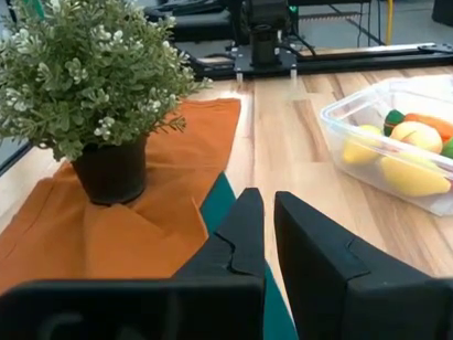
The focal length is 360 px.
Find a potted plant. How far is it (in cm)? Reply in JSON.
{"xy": [93, 78], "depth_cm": 27.0}
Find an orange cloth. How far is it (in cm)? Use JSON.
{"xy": [68, 238], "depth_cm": 33.2}
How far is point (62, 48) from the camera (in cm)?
27.6
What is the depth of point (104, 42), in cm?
27.2
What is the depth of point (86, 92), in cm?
26.6
